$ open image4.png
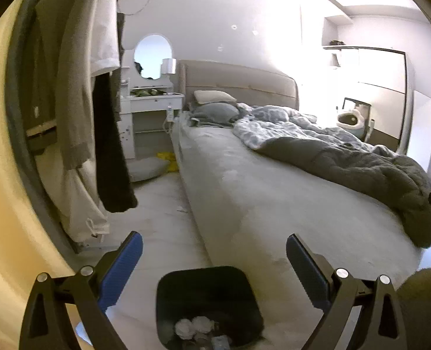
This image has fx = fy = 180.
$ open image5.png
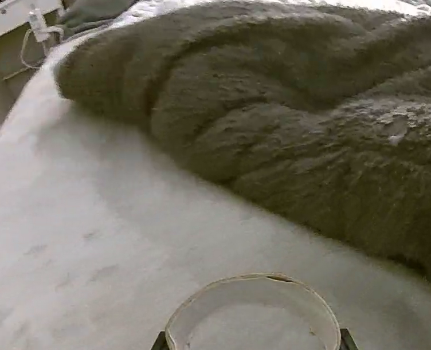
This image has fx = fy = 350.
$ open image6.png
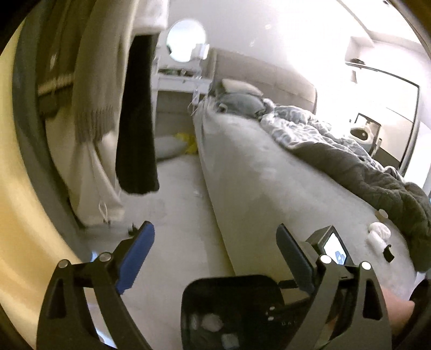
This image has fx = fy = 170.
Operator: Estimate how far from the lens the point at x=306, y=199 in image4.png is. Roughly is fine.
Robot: 43 cm
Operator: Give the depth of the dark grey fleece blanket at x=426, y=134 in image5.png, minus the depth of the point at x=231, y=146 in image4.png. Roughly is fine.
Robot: -69 cm
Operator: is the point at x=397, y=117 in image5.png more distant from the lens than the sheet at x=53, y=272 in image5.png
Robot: no
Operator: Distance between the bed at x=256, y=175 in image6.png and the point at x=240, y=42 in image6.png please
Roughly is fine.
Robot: 178 cm
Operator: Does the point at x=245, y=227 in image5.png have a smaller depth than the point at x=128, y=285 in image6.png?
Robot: no
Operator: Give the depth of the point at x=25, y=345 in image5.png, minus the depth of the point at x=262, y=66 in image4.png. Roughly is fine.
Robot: -175 cm
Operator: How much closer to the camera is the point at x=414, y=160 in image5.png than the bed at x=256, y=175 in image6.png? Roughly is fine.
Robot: 36 cm
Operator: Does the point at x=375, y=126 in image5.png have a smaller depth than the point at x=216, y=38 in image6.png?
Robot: yes
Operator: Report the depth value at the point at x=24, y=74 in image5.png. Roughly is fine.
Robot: 154 cm
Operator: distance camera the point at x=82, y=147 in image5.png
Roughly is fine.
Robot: 35 cm
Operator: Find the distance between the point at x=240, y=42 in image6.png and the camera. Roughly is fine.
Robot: 139 cm
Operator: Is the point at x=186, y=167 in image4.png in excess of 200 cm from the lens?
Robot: no
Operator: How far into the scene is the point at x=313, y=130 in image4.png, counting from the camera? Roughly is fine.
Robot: 144 cm
